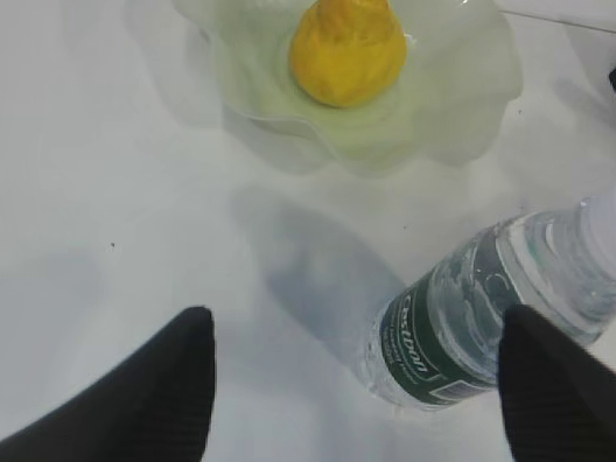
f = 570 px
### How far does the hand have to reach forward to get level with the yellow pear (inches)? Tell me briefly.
Estimated 9.4 inches.

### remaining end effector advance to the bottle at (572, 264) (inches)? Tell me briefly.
Approximately 2.5 inches.

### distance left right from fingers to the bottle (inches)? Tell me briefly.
Just about 2.7 inches to the right.

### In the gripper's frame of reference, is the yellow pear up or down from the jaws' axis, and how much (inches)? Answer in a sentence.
I'd say 1.3 inches up.

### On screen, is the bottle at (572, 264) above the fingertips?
Yes.

